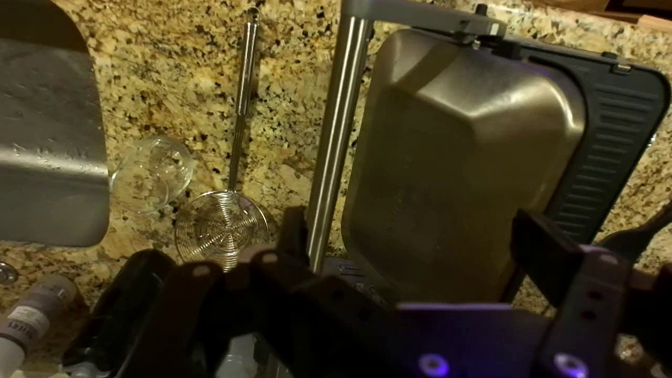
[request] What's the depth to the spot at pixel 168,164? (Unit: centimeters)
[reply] 55.8
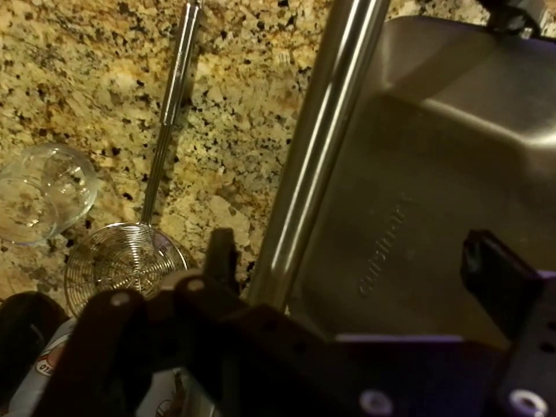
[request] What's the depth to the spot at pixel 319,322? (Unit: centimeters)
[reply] 34.0
